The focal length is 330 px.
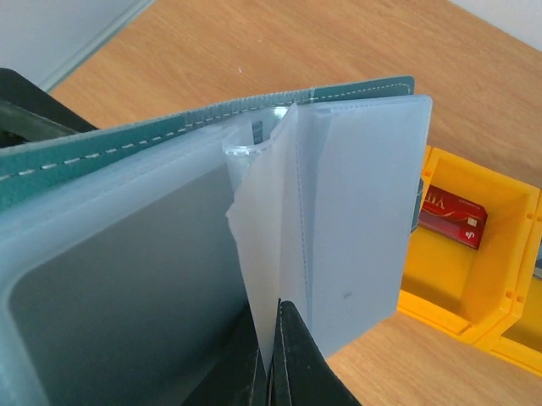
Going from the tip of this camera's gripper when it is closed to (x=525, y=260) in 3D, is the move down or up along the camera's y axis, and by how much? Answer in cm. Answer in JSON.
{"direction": "down", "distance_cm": 2.6}

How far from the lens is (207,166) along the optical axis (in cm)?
6.1

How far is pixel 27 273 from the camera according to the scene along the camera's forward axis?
0.161 ft

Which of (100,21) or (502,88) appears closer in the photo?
(502,88)

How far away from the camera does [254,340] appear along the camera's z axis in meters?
0.069

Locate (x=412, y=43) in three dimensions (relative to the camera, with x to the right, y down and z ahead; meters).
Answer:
(0.219, -0.239, 0.502)

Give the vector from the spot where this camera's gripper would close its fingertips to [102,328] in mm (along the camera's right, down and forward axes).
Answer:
(-31, -11, -36)

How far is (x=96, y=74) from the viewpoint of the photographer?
50.6 cm

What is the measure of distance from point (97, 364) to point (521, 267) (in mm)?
391

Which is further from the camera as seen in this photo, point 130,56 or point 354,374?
point 130,56

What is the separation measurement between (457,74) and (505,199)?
21.1 centimetres

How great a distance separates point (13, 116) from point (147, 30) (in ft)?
1.642

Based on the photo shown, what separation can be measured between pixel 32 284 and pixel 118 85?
1.716 ft

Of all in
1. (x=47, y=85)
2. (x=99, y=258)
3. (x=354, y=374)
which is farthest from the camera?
(x=47, y=85)

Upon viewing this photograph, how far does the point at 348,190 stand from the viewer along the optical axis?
4.20 inches

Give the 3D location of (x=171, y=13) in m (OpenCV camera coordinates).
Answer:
(-0.157, -0.302, 0.534)

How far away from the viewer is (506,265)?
1.109 ft

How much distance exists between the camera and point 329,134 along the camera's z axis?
3.66 inches

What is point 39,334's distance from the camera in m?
0.053

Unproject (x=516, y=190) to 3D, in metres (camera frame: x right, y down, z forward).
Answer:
(0.269, -0.011, 0.358)

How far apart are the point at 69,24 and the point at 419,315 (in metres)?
0.649

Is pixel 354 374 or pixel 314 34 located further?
pixel 314 34

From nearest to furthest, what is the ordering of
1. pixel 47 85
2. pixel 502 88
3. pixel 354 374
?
pixel 354 374 < pixel 502 88 < pixel 47 85

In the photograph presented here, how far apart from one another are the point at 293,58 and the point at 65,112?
44.5 cm

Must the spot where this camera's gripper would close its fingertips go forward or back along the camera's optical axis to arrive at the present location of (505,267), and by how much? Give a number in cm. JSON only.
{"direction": "forward", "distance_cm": 24.3}

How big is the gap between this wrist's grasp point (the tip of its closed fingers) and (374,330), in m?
0.341

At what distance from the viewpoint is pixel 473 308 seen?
1.177ft
